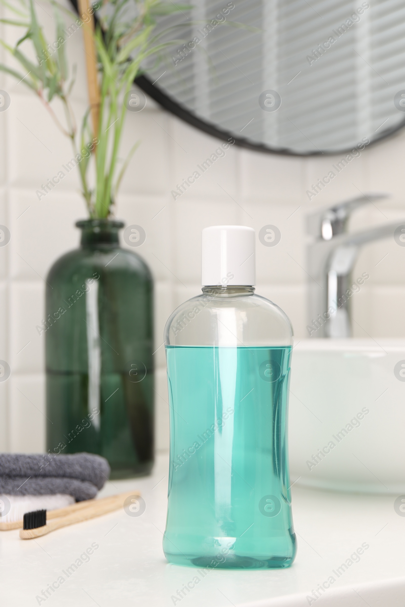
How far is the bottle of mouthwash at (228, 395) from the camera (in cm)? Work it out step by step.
Edge pixels: (230, 225), (228, 568)
Physical size ≈ 19.7 cm
Apparent size = √((230 - 228)² + (568 - 225)²) = 343 px
Focal length ≈ 1410 px
Distance = focal length · physical size / apparent size = 1410 · 19.7 / 343 = 81.0 cm
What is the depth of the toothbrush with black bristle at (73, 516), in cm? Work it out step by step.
Edge pixels: (19, 535), (139, 494)
Physical size ≈ 8.1 cm
Apparent size = √((139 - 19)² + (535 - 494)²) = 127 px
Distance = focal length · physical size / apparent size = 1410 · 8.1 / 127 = 89.9 cm
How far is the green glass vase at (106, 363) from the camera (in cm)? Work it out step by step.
Edge pixels: (111, 220), (111, 477)
Physical size ≈ 19.5 cm
Apparent size = 477 - 220 = 257 px
Distance = focal length · physical size / apparent size = 1410 · 19.5 / 257 = 107.0 cm
